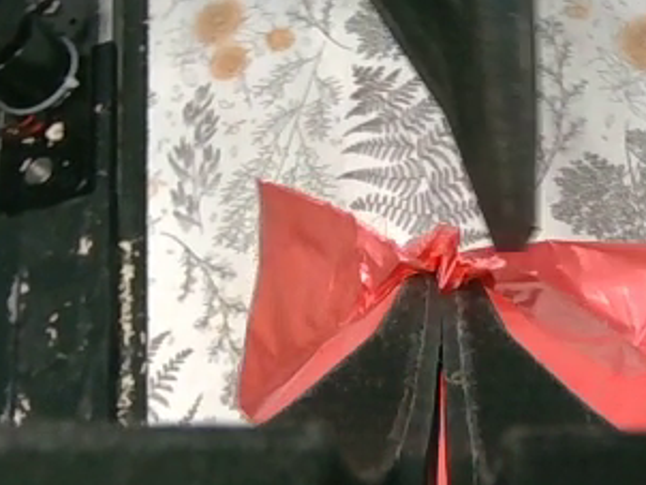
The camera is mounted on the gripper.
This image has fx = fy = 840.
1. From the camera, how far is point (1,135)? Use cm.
It's about 63.1 centimeters away.
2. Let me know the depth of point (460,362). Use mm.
Looks like 99 millimeters.
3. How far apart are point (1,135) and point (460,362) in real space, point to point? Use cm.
It's about 59.2 centimeters.
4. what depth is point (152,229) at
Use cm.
That's 55.6 centimeters.
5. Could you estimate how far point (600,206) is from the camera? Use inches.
Depth: 17.9 inches.
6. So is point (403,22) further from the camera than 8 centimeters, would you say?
Yes.
